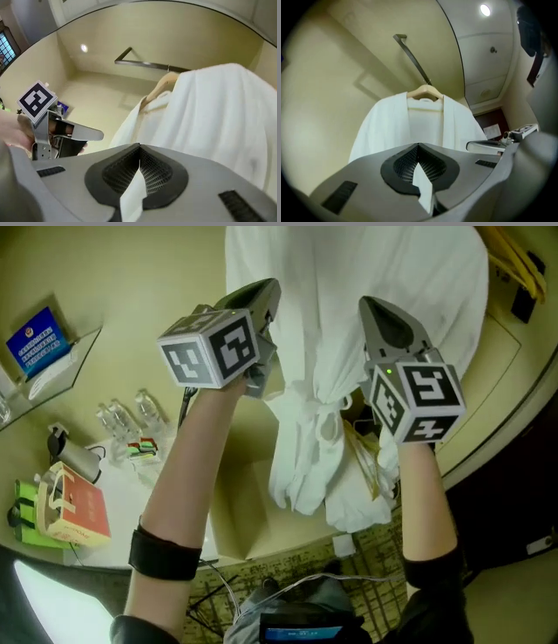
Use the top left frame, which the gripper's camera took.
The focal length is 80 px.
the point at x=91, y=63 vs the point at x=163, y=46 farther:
the point at x=91, y=63
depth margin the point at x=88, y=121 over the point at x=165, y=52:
11 cm
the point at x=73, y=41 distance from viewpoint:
54 cm
